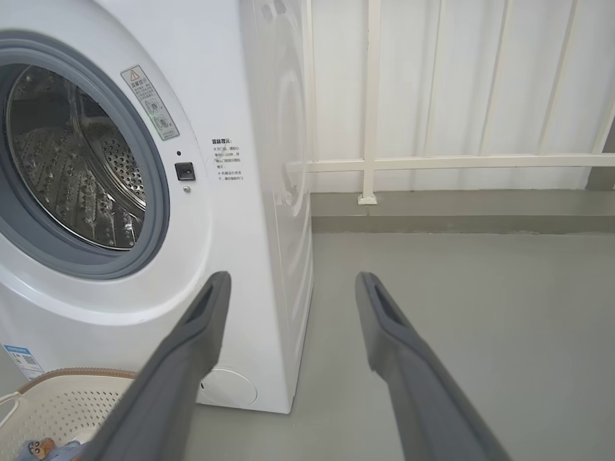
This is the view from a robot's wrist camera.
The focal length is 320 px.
Estimate the distance between the camera and the spot at pixel (577, 439). In centimetres, please. Digits only. 50.3
Estimate, in the real 3D scene, the distance from the spot at pixel (578, 79) to the spot at pixel (453, 321). In centimetres, please. Digits only. 85.4
I want to know how far the spot at pixel (486, 258) is from the camera. In centimetres, please. Digits only. 96.4
Depth of the spot at pixel (578, 79) from the viewer (centimetres)? Digits only. 97.7
how about the spot at pixel (453, 321), is it farther than 50 cm from the camera
Reply YES or NO. YES
